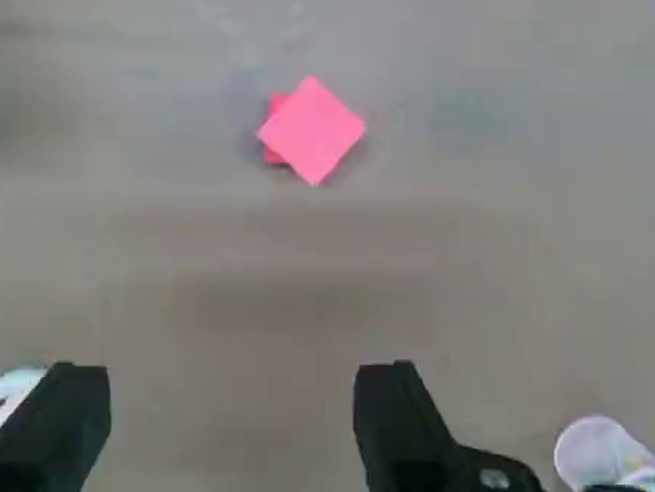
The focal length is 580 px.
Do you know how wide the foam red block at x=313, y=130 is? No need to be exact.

2 inches

